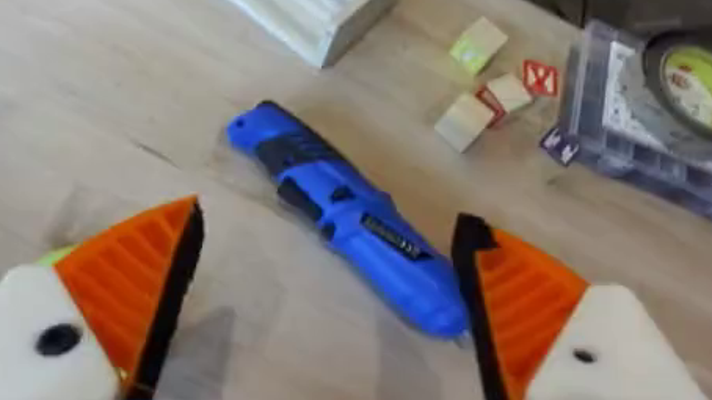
From this vantage point, how far off is the surface at (215,91)?
A) 34.9 inches
B) 7.7 inches
C) 74.3 inches
D) 16.4 inches
D) 16.4 inches
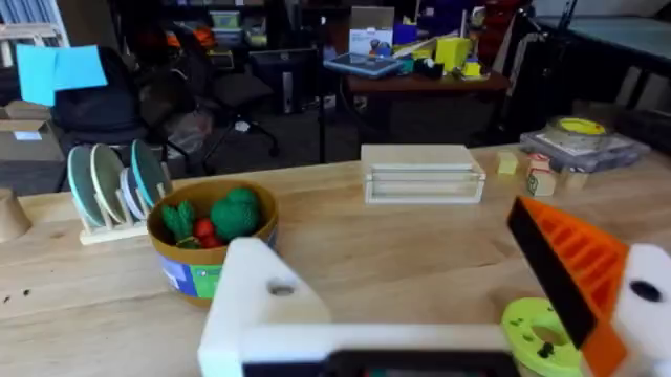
From this vantage point, how far off is the surface at (212,50)?
A) 1201.9 inches
B) 255.0 inches
C) 117.4 inches
D) 553.6 inches
C) 117.4 inches
